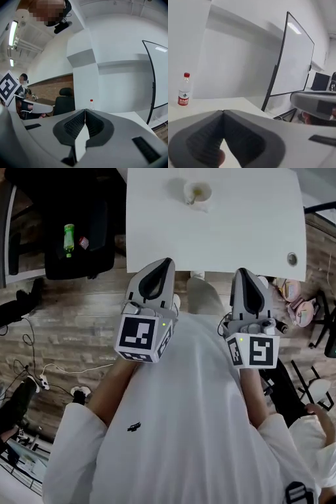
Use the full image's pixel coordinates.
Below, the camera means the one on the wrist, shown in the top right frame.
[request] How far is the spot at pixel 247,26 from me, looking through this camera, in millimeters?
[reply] Roughly 877 millimeters
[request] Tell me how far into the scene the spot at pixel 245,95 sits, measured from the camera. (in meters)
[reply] Roughly 1.250 meters
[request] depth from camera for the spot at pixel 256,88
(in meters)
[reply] Roughly 1.351 meters
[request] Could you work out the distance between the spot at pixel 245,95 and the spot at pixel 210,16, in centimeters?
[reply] Roughly 96.8 centimeters
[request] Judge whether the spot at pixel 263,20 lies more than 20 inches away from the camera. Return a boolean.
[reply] True
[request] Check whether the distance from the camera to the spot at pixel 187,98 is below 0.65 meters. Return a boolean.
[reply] True
